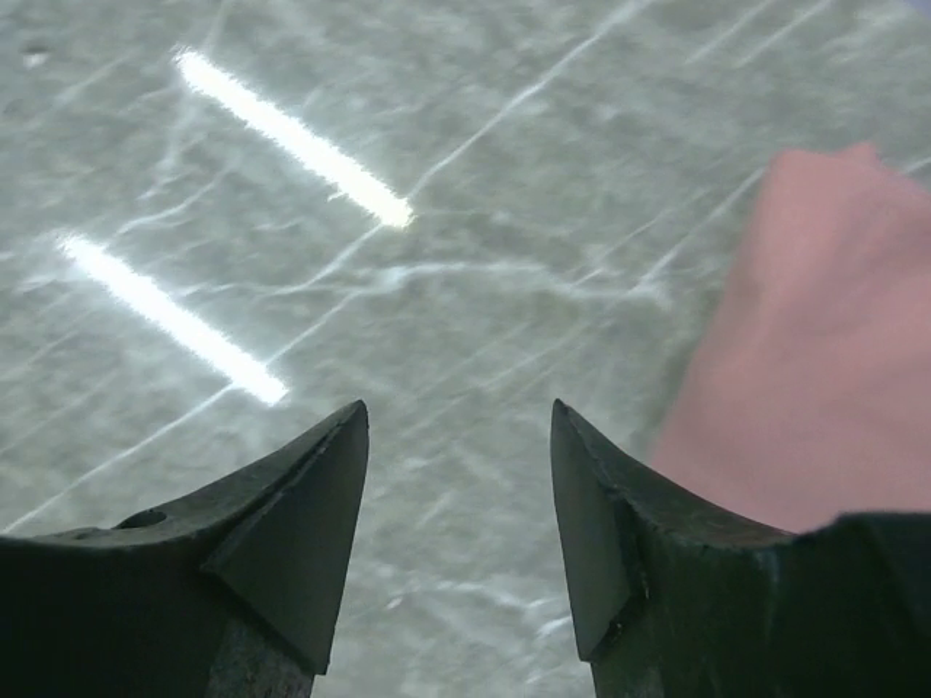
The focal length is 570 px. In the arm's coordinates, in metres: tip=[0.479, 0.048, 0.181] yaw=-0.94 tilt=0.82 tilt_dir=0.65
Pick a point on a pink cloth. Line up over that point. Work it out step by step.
Pink cloth: pixel (796, 425)
Going straight down, the gripper lands at: (477, 363)
Gap right in the picture ≈ 0.166 m
Gap up in the picture ≈ -0.031 m
Picture right, in the arm's axes = (cos(yaw), sin(yaw)) = (cos(-0.94), sin(-0.94)) = (0.590, -0.808)
Picture up, in the arm's axes = (-sin(yaw), cos(yaw)) = (0.808, 0.590)
Move = gap right · picture right + gap up · picture up = 0.166 · (0.590, -0.808) + (-0.031) · (0.808, 0.590) = (0.073, -0.152) m
Target = tip + move = (0.479, 0.048) + (0.073, -0.152) = (0.552, -0.104) m
Distance to move = √(0.073² + (-0.152)²) = 0.169 m
Lined up before the move (within 0.02 m)? 0.169 ≥ 0.02, so no
